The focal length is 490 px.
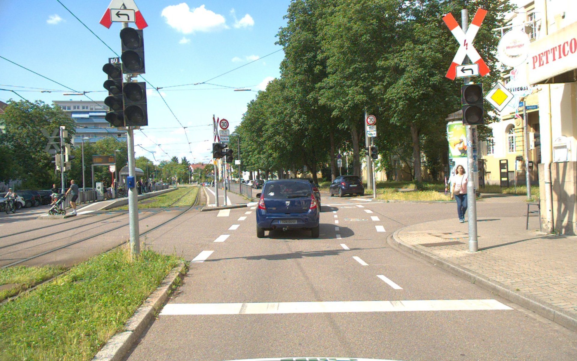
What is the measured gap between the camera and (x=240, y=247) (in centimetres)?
1121

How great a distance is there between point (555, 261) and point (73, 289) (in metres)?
7.22

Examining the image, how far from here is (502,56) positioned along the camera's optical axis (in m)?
12.0

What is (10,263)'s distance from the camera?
9665 mm

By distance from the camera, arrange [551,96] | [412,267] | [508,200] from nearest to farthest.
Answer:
1. [412,267]
2. [551,96]
3. [508,200]

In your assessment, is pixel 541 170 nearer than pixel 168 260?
No

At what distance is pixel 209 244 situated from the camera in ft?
38.4

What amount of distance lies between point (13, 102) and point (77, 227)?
2165 inches

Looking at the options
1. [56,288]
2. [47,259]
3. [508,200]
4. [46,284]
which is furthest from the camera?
[508,200]

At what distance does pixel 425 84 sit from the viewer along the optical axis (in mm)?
26172

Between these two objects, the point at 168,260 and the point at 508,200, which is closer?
the point at 168,260

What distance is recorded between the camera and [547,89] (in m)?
11.0

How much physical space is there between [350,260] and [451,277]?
2.21m

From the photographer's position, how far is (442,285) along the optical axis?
281 inches

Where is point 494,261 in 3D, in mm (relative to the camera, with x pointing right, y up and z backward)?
(3417, -1357, -8220)

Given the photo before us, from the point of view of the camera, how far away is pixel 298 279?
776 cm

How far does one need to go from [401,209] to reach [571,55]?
12.5m

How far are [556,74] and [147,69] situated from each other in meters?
7.71

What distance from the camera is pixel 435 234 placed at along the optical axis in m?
12.2

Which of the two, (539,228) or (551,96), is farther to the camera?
(539,228)

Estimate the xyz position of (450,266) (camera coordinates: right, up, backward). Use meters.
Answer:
(2.75, -1.49, -8.50)

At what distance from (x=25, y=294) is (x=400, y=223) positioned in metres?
12.1

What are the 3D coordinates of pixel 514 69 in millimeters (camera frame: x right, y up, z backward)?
(5379, 2495, -11823)
